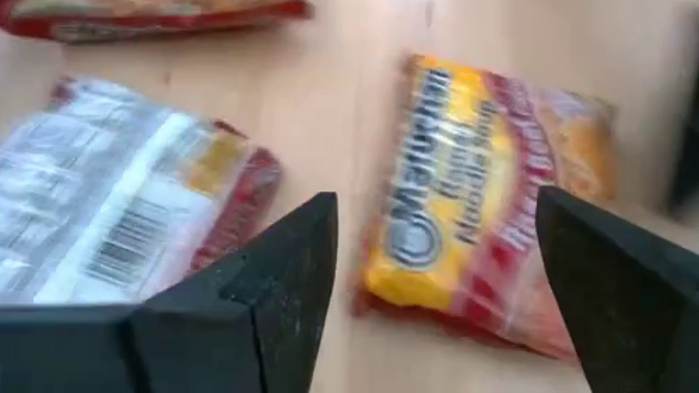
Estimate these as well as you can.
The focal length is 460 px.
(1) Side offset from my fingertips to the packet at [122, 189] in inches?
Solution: left by 4.1in
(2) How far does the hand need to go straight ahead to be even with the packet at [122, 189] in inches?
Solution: 1.8in
